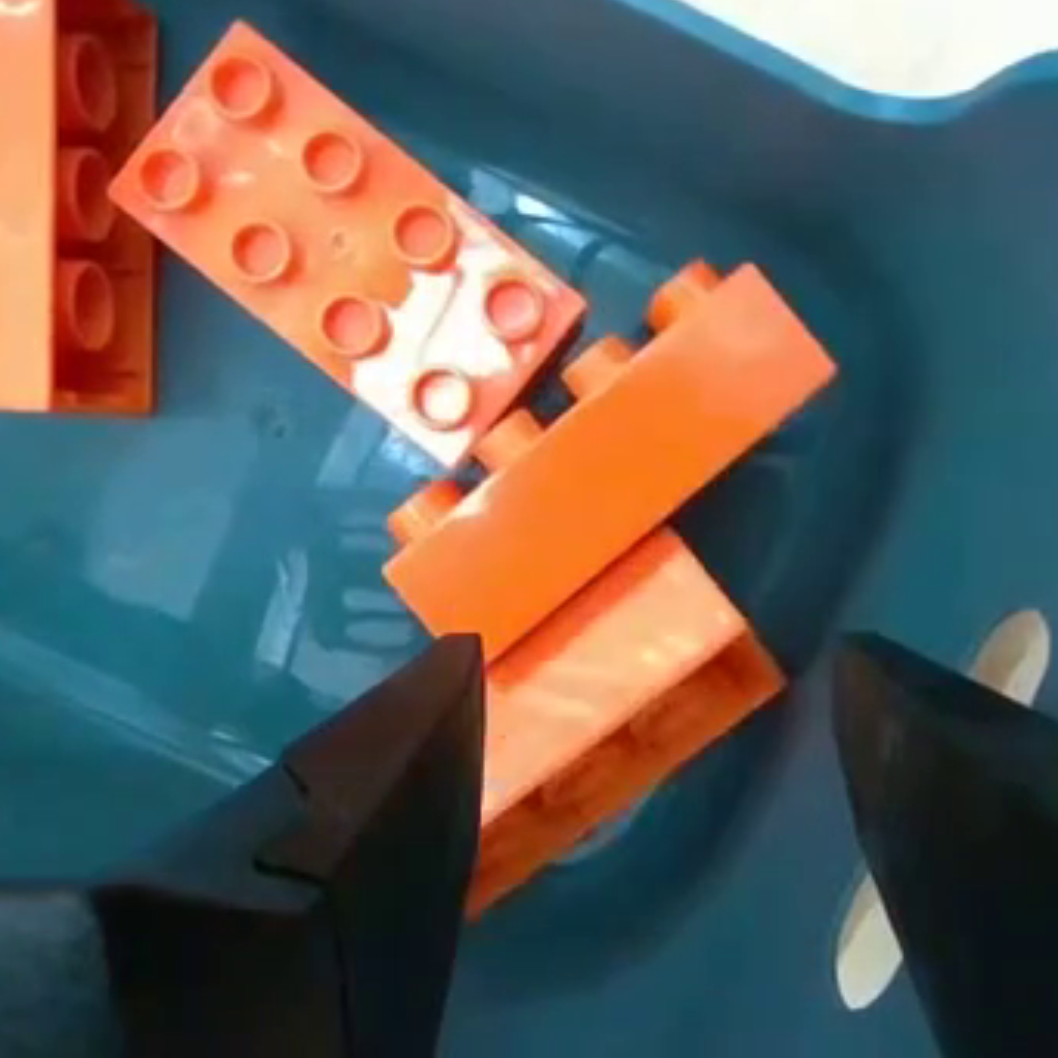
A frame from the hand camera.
(1) To grasp the orange studded block located at (510, 544), what opening width is needed? I need it in mm. Use a full sentence.
Solution: A gripper closing on the orange studded block located at (510, 544) needs an opening of about 19 mm.
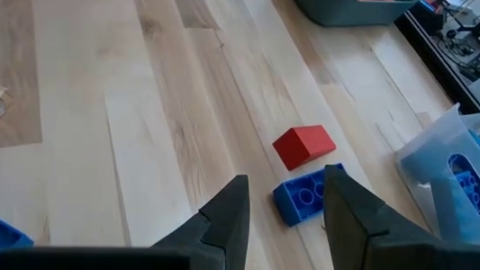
(2) To grasp the red block, what opening width is needed? I need it in mm. Use a full sentence.
Solution: A gripper closing on the red block needs an opening of about 30 mm.
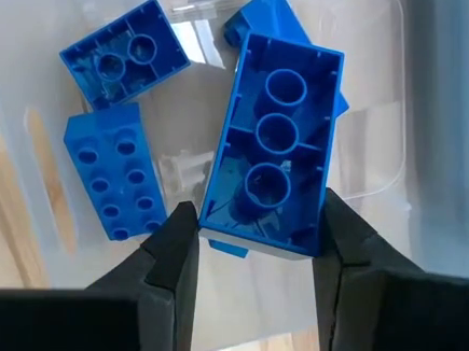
(3) To grasp the blue block located at (124, 59), what opening width is needed? I need it in mm. Use a full sentence.
Solution: A gripper closing on the blue block located at (124, 59) needs an opening of about 31 mm.
